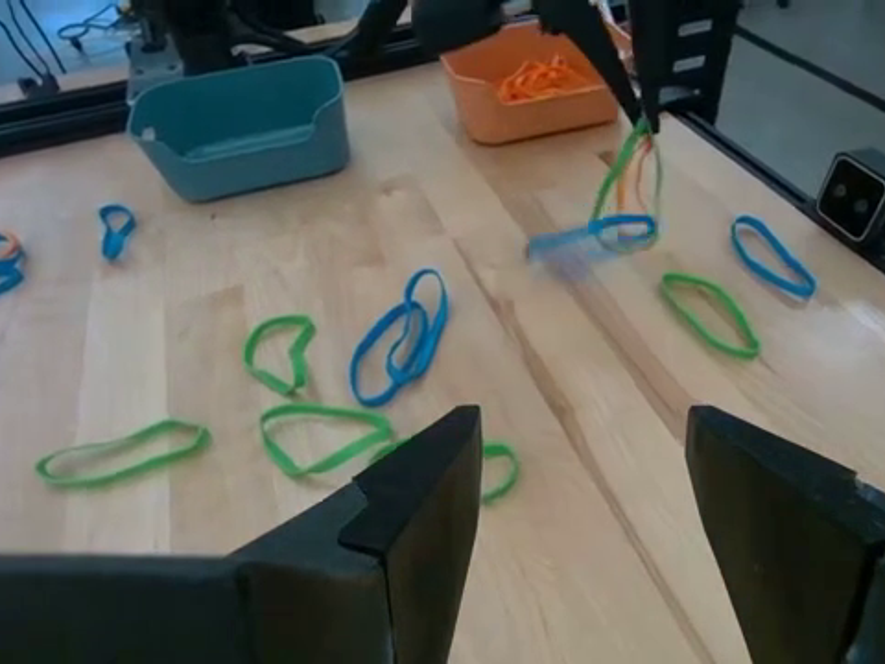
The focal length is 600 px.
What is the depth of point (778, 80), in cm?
240.1
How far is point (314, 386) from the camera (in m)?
0.33
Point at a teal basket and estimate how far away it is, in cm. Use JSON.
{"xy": [236, 130], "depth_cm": 50.8}
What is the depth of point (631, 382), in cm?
32.0
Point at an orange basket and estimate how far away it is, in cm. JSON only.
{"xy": [498, 122], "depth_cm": 48.0}
